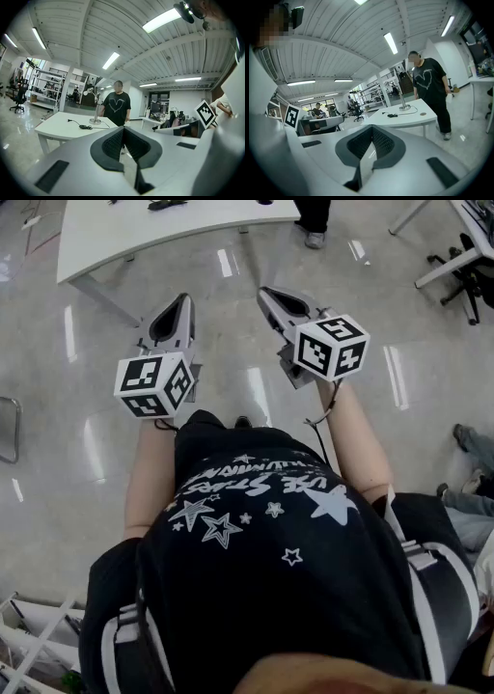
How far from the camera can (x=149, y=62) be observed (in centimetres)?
212.7

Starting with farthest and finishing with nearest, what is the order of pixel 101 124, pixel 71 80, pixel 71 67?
1. pixel 71 80
2. pixel 71 67
3. pixel 101 124

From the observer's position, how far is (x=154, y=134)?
0.240 ft

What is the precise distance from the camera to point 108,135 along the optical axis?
74 mm

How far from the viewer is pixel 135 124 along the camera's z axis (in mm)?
3251

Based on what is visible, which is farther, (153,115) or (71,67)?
(71,67)

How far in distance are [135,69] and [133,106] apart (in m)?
2.388

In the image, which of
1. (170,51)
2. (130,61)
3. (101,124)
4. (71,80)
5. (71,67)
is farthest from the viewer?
(71,80)

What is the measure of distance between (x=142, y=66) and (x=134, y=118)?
337.4 centimetres

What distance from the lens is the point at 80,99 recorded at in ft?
14.216

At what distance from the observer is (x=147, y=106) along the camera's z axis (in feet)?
15.836

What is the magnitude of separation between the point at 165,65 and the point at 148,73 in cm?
96.8

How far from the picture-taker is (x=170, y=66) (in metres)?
1.924

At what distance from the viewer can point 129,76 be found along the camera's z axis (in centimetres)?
373.6

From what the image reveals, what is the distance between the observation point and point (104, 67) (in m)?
2.358

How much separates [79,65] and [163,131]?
4107mm

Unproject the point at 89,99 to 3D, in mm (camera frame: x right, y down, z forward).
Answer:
(-2849, 104, 4782)

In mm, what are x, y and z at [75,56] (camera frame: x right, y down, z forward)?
(-2276, -2032, 2093)

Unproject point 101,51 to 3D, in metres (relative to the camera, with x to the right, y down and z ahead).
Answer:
(-0.840, -1.832, 1.942)

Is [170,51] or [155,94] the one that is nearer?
[170,51]

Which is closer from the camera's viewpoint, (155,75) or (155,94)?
(155,75)

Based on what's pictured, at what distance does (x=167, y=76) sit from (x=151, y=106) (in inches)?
89.70

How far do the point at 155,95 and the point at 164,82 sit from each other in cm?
149.2
